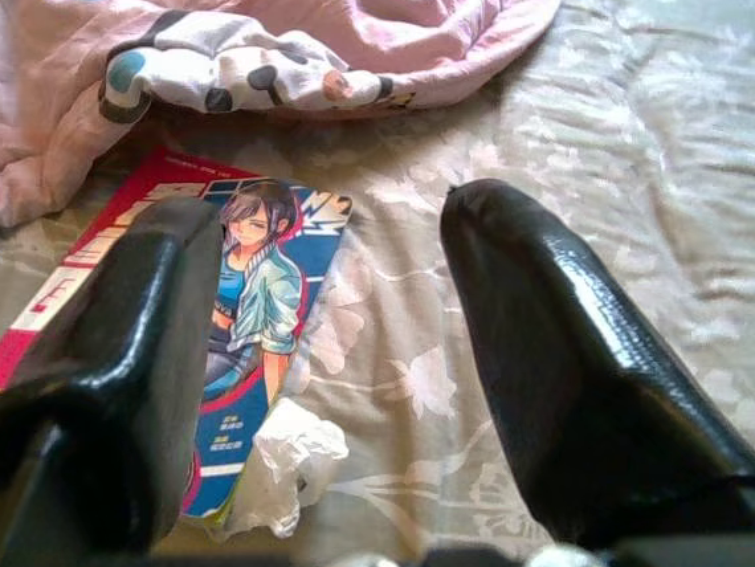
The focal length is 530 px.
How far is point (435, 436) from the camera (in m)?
0.264
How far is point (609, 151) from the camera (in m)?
0.411
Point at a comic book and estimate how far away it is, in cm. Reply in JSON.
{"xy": [254, 311], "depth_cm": 29.1}
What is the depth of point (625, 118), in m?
0.438
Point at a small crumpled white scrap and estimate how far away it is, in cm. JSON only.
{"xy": [285, 464], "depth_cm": 21.8}
